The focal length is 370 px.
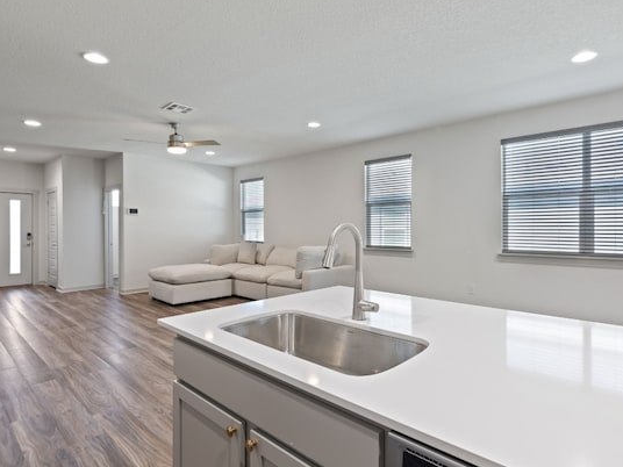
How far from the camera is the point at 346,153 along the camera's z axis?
5915 mm

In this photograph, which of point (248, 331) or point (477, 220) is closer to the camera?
point (248, 331)

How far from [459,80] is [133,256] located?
19.7 ft

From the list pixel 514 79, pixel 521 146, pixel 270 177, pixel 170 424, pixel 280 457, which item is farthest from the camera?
pixel 270 177

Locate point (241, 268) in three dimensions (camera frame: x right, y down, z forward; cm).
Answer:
(-121, 62, 658)

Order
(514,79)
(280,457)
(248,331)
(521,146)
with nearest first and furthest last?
(280,457), (248,331), (514,79), (521,146)

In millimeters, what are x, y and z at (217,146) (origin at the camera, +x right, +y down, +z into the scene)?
(-1497, -1400, 6112)

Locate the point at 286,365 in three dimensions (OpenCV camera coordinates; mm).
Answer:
(-69, 376, 1069)

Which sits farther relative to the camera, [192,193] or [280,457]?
[192,193]

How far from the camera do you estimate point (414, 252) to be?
5029mm

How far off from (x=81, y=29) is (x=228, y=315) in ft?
7.04

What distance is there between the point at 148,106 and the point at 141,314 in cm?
286

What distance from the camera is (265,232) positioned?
7.49 metres

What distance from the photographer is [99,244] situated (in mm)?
7606

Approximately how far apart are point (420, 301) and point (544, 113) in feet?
10.5

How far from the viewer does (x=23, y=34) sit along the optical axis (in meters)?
2.53

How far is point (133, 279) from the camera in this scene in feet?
22.4

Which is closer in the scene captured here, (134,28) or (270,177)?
(134,28)

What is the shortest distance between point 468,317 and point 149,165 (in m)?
6.70

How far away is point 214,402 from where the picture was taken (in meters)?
1.33

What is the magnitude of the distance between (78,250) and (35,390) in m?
5.04

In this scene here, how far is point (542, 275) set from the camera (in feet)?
12.8

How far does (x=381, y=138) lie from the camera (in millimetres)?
5381
